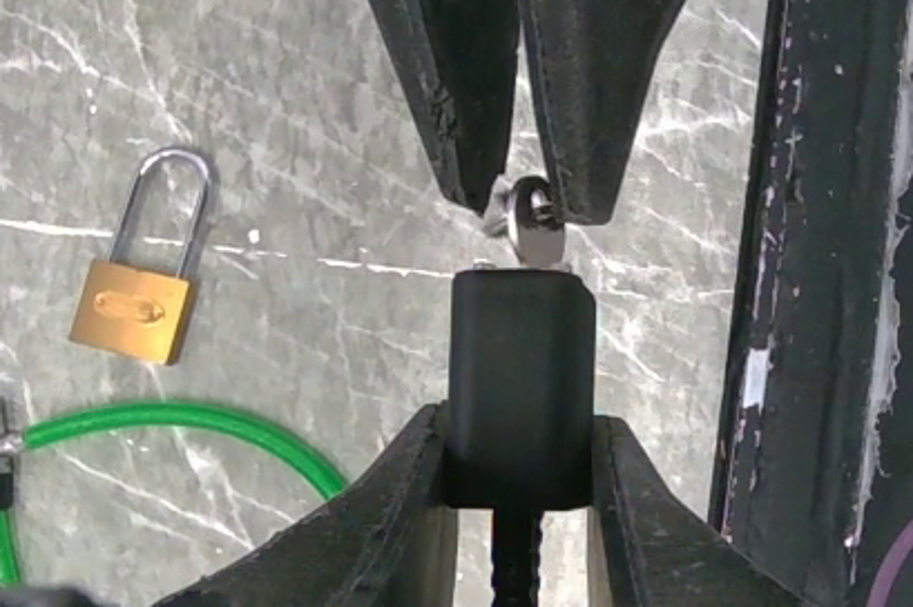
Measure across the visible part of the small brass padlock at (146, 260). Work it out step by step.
Real size ≈ 11.6 cm
Endpoints: (121, 354), (177, 147)
Size in the image = sqrt((177 - 121)^2 + (354 - 147)^2) = 214 px
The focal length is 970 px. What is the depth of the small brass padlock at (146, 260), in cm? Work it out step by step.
Distance = focal length * real size / size in the image = 970 * 11.6 / 214 = 52.6 cm
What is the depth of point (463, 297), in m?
0.123
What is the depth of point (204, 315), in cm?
51.1
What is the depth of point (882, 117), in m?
0.491
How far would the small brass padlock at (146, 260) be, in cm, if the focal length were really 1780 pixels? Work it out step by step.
Distance = focal length * real size / size in the image = 1780 * 11.6 / 214 = 96.5 cm
